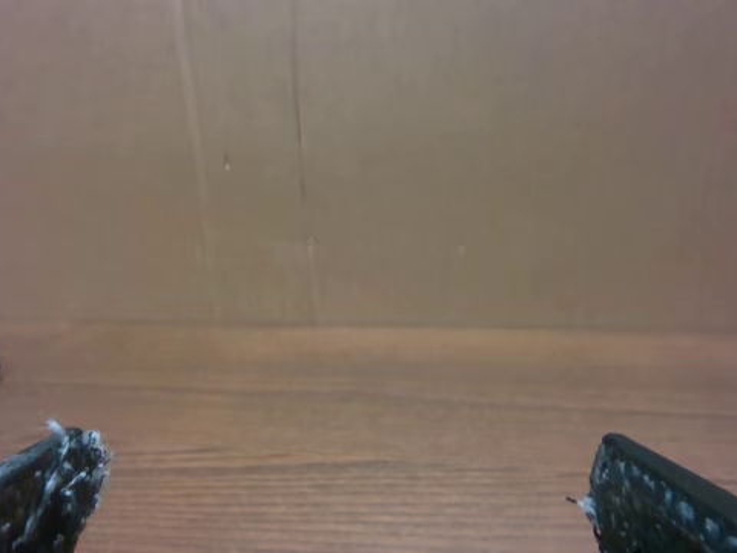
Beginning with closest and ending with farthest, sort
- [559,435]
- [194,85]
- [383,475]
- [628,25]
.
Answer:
[383,475], [559,435], [628,25], [194,85]

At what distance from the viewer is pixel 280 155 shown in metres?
0.62

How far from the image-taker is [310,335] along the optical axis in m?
0.66

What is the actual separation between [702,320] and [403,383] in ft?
1.25

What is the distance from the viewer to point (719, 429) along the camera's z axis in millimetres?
446

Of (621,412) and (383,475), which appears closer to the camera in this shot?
(383,475)

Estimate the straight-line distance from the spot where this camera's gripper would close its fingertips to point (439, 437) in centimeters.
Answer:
38.1

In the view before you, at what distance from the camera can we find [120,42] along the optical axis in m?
0.59

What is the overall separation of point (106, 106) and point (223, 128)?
0.16m

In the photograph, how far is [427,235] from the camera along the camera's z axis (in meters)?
0.62

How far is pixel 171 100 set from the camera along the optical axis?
2.007ft

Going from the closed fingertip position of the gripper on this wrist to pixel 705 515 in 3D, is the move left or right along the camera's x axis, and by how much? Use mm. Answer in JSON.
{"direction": "right", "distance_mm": 49}

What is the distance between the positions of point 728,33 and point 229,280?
2.088 ft

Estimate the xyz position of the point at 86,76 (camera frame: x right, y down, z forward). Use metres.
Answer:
(-0.358, -0.254, 0.615)

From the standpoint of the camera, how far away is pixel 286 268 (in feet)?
2.18

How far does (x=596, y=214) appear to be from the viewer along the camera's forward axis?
1.933 ft

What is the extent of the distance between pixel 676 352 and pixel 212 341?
0.56 meters

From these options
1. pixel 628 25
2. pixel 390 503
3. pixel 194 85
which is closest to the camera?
pixel 390 503

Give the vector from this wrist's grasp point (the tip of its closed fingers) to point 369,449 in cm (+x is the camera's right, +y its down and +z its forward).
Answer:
(0.4, 11.8, 34.6)

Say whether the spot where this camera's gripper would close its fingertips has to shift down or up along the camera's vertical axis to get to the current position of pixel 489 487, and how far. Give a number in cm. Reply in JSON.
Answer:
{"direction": "down", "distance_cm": 13.1}

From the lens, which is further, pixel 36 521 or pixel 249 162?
pixel 249 162

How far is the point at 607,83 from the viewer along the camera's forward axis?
1.781ft

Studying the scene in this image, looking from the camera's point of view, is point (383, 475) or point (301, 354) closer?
point (383, 475)

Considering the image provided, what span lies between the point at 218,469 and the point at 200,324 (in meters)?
0.32

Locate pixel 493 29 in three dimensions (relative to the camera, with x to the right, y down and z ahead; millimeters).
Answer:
(135, -267, 541)

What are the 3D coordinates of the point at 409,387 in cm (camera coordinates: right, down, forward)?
(4.3, 11.8, 53.0)

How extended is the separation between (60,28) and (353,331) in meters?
0.53
